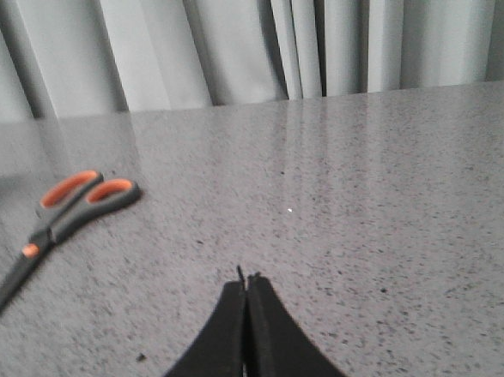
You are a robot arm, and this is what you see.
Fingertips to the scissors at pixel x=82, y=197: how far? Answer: About 11.4in.
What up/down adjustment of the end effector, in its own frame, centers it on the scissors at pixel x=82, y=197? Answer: Down by 2.3in.
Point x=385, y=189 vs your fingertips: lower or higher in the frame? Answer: Higher.
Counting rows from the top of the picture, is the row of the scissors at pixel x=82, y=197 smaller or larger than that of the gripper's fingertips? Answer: Smaller.
